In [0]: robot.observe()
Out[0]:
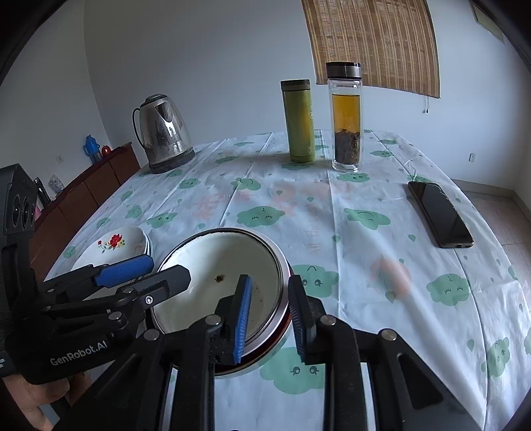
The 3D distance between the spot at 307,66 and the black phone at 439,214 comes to 62.6 inches.
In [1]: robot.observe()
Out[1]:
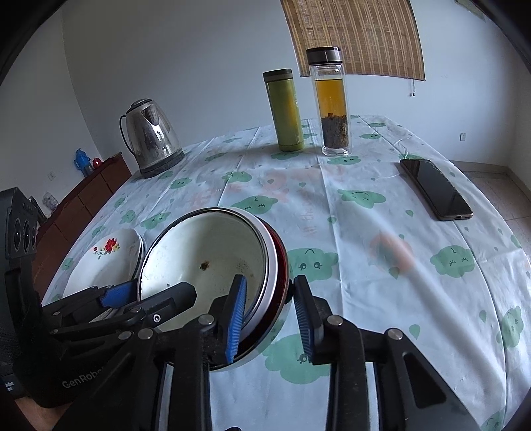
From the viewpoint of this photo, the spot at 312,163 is 14.2 inches away.
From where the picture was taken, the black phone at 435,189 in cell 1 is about 9.0 inches away.
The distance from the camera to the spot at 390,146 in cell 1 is 14.2 inches.
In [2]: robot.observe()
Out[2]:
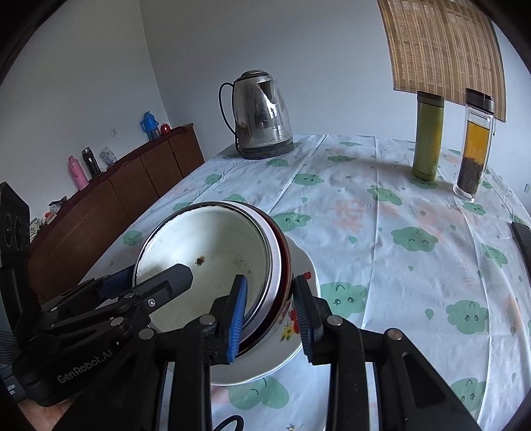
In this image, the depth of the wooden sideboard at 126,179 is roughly 60.1 inches.
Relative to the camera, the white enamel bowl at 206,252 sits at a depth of 6.9 inches.
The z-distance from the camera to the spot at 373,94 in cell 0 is 48.9 inches.
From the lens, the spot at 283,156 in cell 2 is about 20.3 inches away.
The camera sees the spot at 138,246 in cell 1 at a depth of 8.6 inches.
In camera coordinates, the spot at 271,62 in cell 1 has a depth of 48.1 inches.
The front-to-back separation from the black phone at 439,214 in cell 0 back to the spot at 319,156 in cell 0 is 8.3 inches.
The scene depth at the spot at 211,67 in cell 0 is 51.1 inches.
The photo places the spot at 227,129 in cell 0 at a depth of 66.4 inches.
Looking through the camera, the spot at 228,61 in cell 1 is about 48.2 inches away.
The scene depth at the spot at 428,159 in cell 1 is 11.8 inches.
